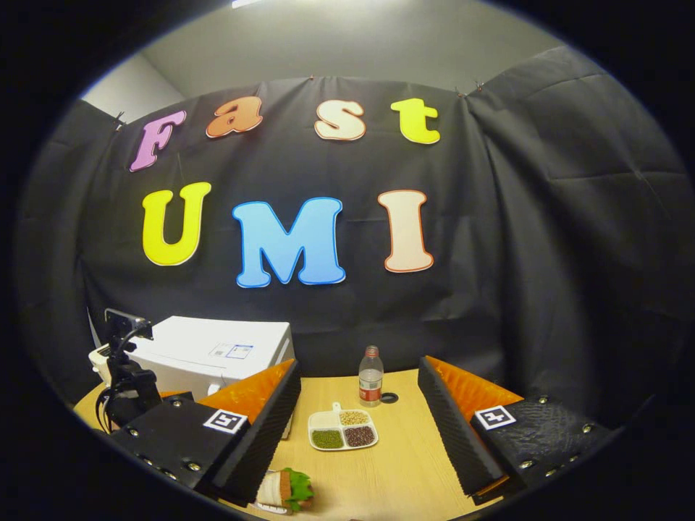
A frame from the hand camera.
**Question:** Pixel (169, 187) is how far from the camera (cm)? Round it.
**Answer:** 61 cm

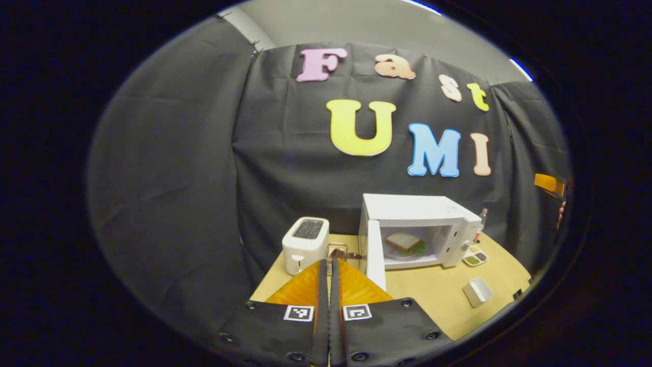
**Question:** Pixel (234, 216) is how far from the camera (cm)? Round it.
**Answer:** 77 cm

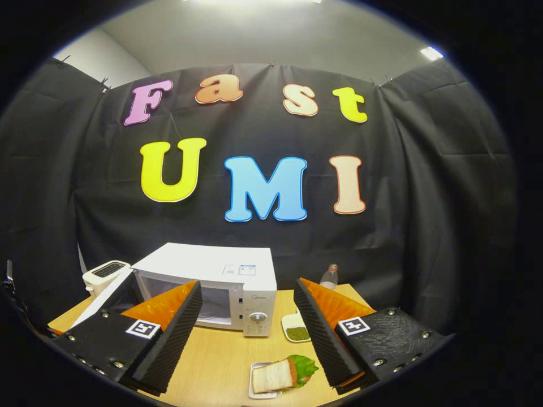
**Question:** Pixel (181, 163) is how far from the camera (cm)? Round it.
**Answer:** 68 cm

